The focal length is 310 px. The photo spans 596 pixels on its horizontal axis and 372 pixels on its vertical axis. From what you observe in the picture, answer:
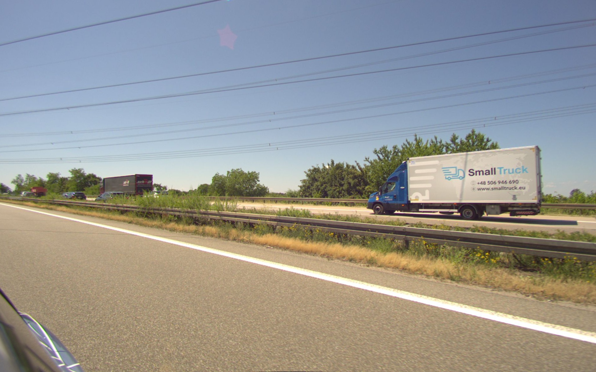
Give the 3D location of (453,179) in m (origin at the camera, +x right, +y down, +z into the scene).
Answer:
(8.45, -0.26, 16.41)

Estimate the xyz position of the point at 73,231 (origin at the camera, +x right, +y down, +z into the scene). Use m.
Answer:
(-8.15, 1.67, 11.48)

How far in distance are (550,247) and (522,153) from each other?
37.8 feet

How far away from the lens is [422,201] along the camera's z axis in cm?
1776

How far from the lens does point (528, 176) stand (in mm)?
14256

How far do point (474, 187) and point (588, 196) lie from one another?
13.8ft

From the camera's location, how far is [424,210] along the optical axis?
17.7 metres

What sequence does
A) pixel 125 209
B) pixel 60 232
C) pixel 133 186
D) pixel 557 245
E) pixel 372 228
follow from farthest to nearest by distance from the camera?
pixel 133 186
pixel 125 209
pixel 60 232
pixel 372 228
pixel 557 245

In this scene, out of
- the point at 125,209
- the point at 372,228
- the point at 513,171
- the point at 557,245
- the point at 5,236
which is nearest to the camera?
the point at 557,245

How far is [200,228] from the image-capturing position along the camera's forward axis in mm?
11684

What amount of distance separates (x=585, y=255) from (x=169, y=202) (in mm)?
13759

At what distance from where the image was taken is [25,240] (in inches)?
364

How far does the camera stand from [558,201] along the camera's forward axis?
13.6 metres

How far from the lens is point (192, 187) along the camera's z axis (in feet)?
42.4

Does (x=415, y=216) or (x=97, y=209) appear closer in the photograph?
(x=415, y=216)

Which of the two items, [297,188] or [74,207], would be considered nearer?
[74,207]

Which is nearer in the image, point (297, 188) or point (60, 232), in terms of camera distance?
point (60, 232)

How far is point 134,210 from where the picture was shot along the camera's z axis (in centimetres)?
1504

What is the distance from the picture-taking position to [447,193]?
652 inches

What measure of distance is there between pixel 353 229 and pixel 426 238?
1.79 metres

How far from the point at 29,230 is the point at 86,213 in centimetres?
1075

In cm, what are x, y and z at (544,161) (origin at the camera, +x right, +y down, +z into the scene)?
(1126, -100, 1388)

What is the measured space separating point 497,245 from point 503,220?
1234cm
